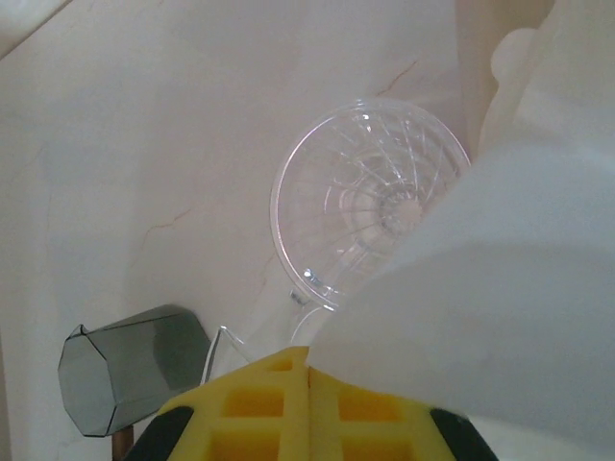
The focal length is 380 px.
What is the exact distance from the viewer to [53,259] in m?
0.504

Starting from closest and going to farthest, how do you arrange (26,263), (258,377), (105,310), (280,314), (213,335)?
(258,377), (280,314), (213,335), (105,310), (26,263)

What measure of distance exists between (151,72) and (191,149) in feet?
0.332

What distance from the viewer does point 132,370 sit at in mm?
291

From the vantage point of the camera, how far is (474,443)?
5.4 centimetres

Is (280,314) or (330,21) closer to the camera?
(330,21)

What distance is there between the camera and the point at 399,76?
25.0cm

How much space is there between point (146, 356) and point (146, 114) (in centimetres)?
24.0

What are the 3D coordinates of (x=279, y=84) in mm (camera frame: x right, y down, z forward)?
(-21, -117, 300)

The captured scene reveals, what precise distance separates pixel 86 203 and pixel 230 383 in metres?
0.464

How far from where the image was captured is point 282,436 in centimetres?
5.6

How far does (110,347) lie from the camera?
288 mm

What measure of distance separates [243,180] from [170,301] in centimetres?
15.3

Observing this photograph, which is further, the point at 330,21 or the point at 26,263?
the point at 26,263

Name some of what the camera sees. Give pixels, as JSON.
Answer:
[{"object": "clear dripper", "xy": [356, 191]}, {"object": "blurred filter", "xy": [500, 288]}]

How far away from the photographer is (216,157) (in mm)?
339

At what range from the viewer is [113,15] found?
41.0 centimetres

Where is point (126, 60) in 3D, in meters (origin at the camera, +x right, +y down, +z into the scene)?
(-0.193, -0.183, 0.402)
